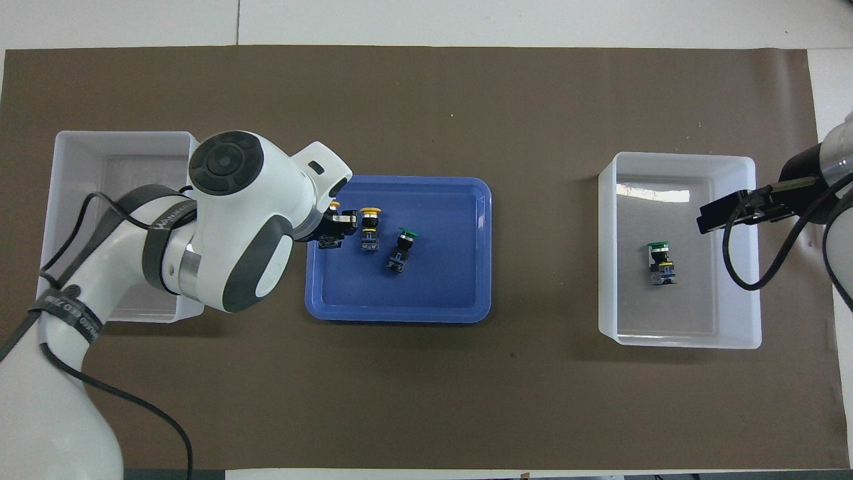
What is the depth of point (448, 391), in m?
0.83
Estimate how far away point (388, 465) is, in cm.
81.6
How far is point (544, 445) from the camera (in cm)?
81.5
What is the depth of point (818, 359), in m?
0.83
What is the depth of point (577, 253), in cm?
85.0
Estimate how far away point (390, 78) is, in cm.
88.9
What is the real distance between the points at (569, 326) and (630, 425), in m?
0.20
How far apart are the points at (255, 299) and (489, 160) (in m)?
0.55
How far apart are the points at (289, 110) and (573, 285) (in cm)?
63.6
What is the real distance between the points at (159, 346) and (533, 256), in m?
0.71
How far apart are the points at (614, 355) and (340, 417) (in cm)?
51.2
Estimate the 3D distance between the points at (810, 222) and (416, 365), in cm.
64.7
